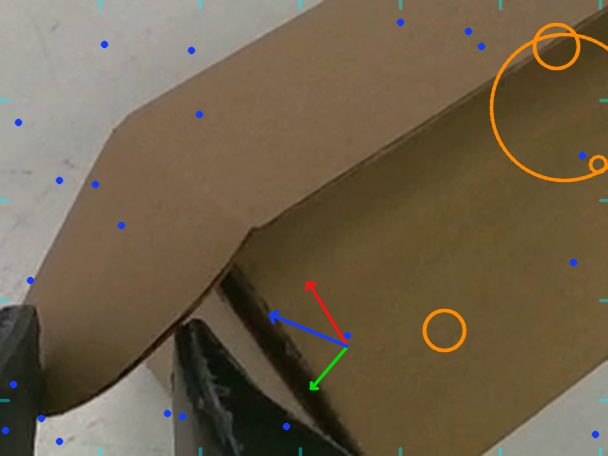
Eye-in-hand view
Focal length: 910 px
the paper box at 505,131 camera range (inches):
7.0
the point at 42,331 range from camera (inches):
6.0
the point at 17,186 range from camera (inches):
13.7
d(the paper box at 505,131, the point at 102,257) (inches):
3.1
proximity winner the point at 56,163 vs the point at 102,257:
point at 102,257
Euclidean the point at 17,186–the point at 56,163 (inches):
0.7
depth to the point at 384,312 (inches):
6.5
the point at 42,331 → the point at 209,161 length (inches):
1.7
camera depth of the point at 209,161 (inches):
5.5
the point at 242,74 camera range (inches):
6.1
